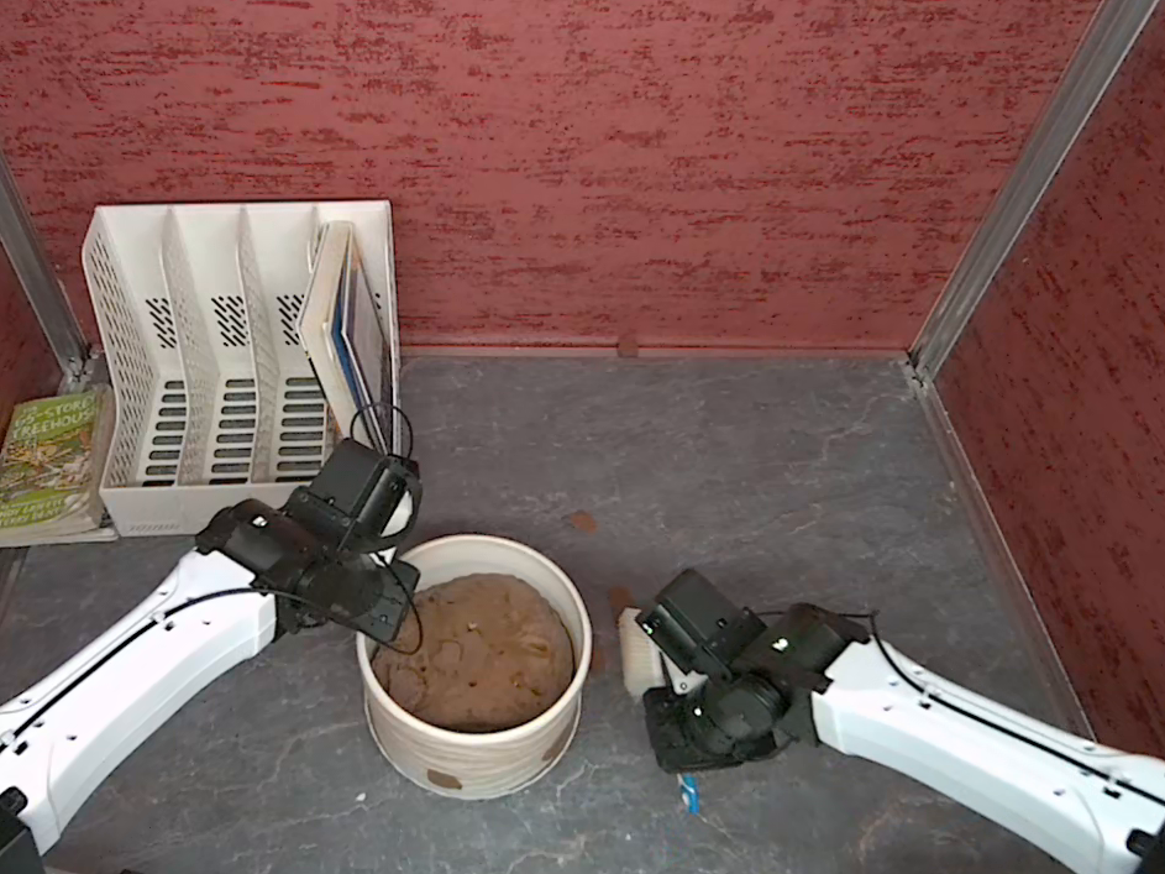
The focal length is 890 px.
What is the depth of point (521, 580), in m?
0.867
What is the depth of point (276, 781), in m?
0.871
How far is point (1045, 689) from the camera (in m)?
0.961
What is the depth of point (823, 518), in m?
1.069
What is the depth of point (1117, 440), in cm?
92.3
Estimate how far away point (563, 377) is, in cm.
121.6
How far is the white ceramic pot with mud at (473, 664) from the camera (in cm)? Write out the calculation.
Opposite edges: (473, 530), (473, 799)
Actual size ≈ 23.9 cm
Size in the image = 799 − 530 = 269 px
Distance from the camera = focal length × actual size / size in the image = 890 × 23.9 / 269 = 79.1 cm
